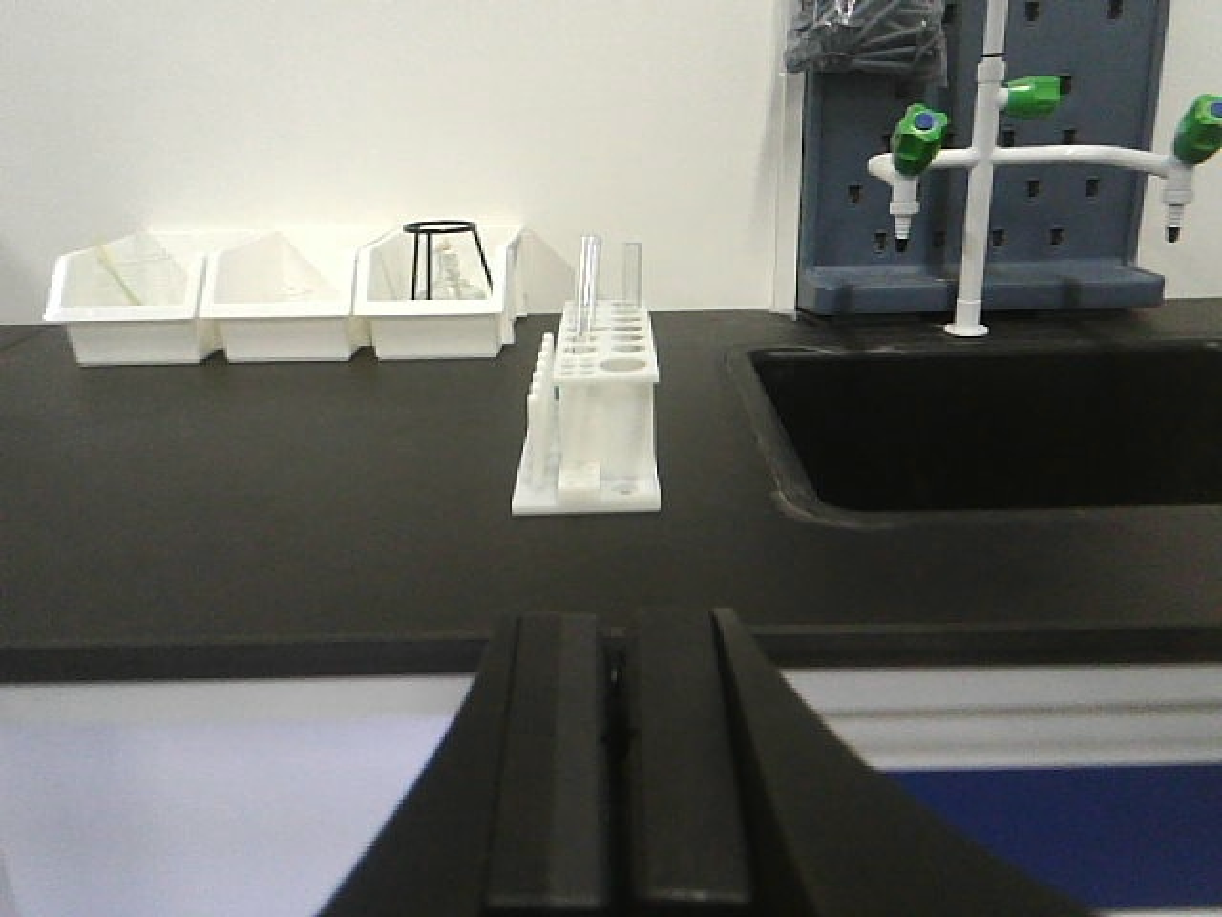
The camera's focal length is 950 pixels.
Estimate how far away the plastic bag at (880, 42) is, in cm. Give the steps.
Actual size ≈ 16.4 cm
Edge pixels: (787, 42), (944, 42)
Size in the image = 944 - 787 = 157 px
Depth = focal length * actual size / size in the image = 950 * 16.4 / 157 = 99.2 cm
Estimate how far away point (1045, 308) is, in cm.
108.3
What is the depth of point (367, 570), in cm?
55.8
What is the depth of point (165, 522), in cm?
62.7
